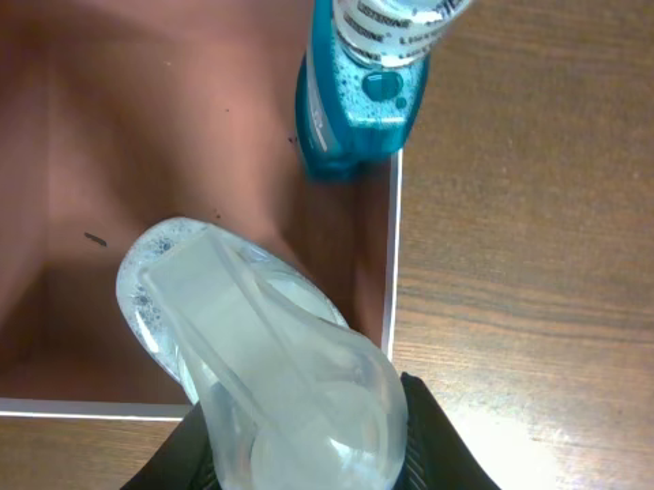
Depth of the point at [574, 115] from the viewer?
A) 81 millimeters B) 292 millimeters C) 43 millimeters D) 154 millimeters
B
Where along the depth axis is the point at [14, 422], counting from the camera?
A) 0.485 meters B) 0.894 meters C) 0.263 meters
C
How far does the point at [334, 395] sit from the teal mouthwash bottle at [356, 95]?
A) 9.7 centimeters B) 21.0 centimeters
A
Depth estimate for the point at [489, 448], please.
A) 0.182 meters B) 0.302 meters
B
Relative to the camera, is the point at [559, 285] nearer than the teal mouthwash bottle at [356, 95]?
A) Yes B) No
B
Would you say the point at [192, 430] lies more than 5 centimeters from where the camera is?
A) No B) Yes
B
